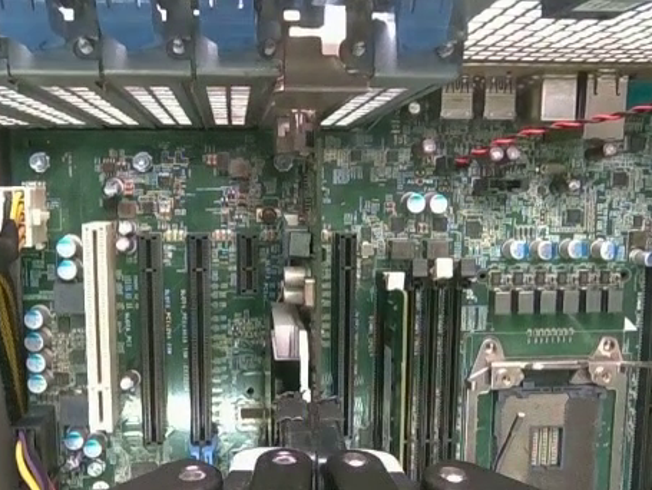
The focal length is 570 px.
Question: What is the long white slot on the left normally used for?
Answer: Plugging in an expansion card.

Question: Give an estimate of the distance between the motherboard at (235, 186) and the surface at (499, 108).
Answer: Measured point to point, the motherboard at (235, 186) and the surface at (499, 108) are 11.2 centimetres apart.

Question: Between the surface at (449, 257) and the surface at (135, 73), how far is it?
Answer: The segment joining the surface at (135, 73) and the surface at (449, 257) has a length of 15.4 centimetres.

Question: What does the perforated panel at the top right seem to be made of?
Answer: It seems to be made of metal.

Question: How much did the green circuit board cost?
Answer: Can't tell from the photo.

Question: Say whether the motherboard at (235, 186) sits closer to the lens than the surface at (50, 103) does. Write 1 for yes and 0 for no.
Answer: 0

